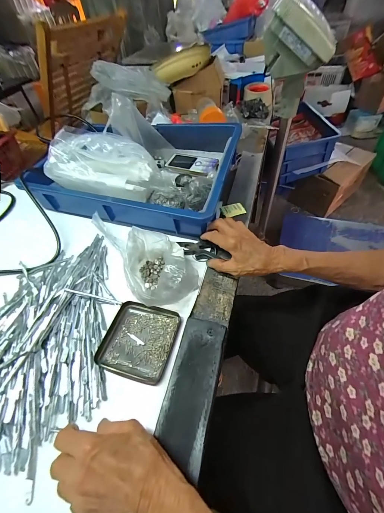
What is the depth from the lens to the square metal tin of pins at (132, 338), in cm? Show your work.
Edges: (156, 307), (131, 380)
Actual span across the view ≈ 10.9 cm
Apparent span = √((156 - 131)² + (380 - 307)²) = 77 px
Focal length ≈ 230 px
Depth = focal length · actual span / apparent span = 230 · 10.9 / 77 = 32.6 cm
